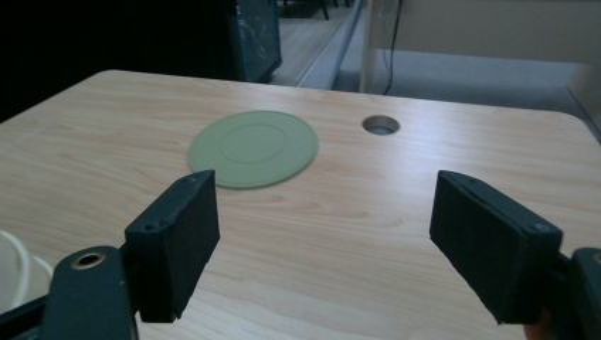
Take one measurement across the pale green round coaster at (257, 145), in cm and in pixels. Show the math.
True span: about 15.6 cm
Opposite edges: (190, 149), (316, 149)
Span in the image = 316 - 190 = 126 px
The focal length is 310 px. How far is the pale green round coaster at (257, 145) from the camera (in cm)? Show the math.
Depth = focal length * true span / span in the image = 310 * 15.6 / 126 = 38.4 cm
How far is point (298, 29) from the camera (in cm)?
285.7
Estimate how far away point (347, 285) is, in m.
0.242
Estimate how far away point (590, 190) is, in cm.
30.3
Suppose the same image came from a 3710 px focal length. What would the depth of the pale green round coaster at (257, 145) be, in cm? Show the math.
Depth = focal length * true span / span in the image = 3710 * 15.6 / 126 = 459.3 cm
